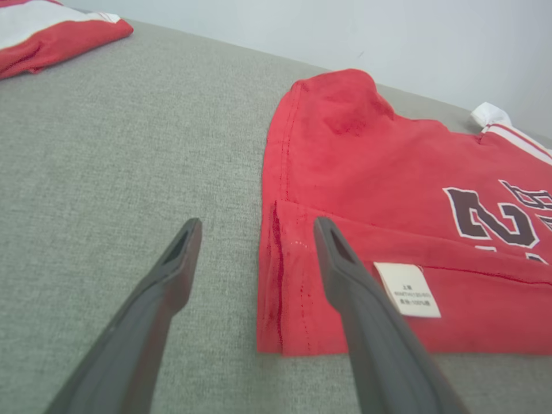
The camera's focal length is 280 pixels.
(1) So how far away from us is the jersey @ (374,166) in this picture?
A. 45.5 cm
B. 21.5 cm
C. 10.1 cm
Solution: B
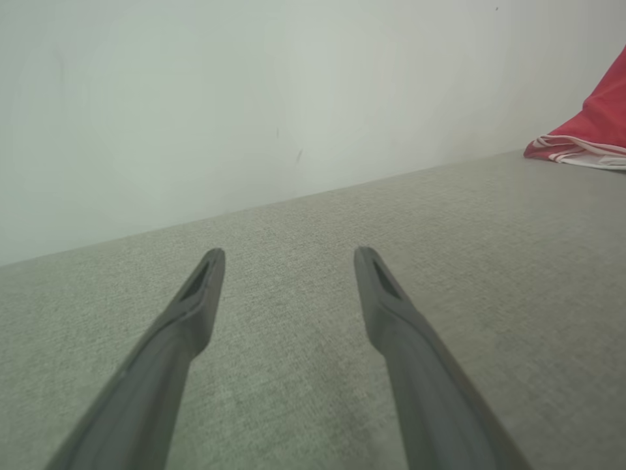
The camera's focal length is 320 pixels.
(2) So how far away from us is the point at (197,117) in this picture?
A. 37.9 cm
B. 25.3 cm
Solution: A
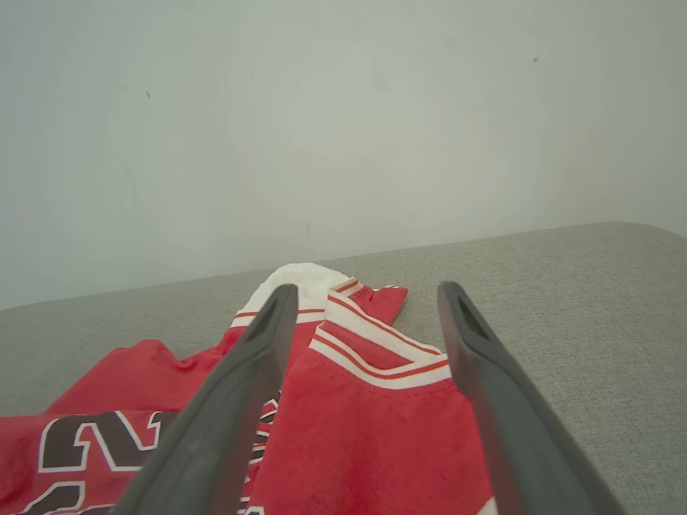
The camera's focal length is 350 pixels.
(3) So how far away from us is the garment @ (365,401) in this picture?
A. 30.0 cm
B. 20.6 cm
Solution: B
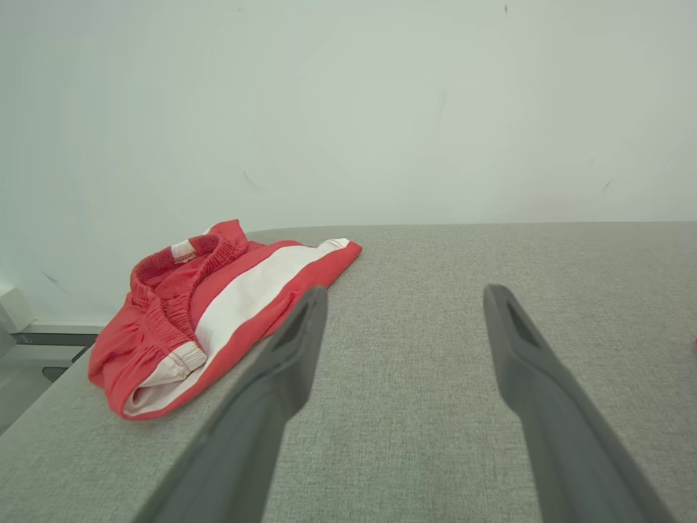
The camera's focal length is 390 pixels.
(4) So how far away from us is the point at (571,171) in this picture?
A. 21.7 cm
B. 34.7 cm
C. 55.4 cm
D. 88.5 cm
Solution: C
